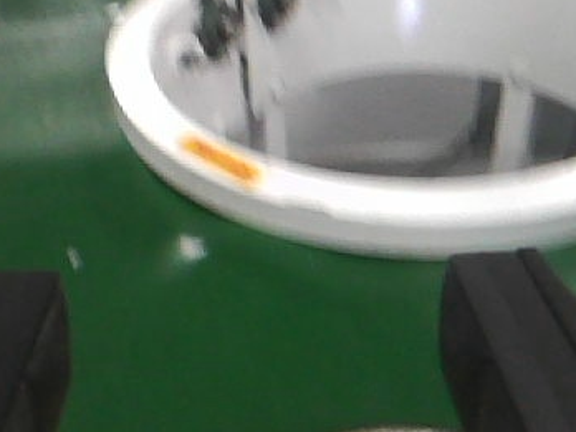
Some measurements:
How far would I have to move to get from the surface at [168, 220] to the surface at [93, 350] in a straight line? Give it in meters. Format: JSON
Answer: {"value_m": 0.125}
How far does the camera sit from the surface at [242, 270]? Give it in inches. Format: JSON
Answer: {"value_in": 22.9}
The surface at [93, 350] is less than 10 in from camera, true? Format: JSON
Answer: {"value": false}
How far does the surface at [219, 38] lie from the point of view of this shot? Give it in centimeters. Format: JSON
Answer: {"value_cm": 89.5}
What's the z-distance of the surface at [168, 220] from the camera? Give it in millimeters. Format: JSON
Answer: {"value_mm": 622}
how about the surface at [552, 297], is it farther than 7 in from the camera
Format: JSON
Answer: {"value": false}
